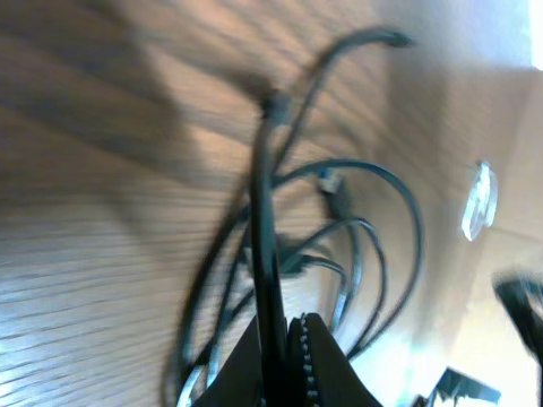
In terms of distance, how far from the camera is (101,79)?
0.308 feet

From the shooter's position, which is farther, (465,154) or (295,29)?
(465,154)

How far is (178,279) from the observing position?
0.430 feet

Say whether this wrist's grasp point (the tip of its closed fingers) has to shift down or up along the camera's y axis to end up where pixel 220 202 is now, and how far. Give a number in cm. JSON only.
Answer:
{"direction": "up", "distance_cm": 3.4}

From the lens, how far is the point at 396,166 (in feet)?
0.900

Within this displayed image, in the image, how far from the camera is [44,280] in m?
0.095

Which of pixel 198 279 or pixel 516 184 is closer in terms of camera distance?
pixel 198 279

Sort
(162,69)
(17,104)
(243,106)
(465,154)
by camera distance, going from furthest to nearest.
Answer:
(465,154), (243,106), (162,69), (17,104)

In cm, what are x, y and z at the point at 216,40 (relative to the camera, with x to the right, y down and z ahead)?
(-1.7, -5.2, 11.8)

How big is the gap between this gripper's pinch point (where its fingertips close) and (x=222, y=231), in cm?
5.7

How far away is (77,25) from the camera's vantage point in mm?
87

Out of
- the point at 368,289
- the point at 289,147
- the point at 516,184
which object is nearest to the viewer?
the point at 289,147

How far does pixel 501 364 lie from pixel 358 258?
924mm

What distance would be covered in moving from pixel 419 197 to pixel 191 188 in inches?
10.91

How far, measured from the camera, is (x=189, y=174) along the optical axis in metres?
0.123

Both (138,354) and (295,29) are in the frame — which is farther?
(295,29)

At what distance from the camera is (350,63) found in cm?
18.5

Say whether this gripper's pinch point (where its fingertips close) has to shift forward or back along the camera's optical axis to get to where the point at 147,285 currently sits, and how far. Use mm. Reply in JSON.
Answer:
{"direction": "forward", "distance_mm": 26}

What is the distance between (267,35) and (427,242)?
35.5cm

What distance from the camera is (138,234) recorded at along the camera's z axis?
11.4 centimetres

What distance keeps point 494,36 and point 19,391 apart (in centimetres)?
54.4

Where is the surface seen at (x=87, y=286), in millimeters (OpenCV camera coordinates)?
(-52, 23, 105)

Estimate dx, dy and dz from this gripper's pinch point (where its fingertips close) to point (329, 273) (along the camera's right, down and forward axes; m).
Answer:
(0.034, 0.010, 0.137)

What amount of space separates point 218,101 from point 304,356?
0.086 m

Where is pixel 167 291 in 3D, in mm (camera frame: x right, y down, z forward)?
(-36, 30, 129)

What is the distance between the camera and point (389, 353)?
410 mm

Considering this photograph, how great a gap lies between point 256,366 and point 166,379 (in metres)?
0.089
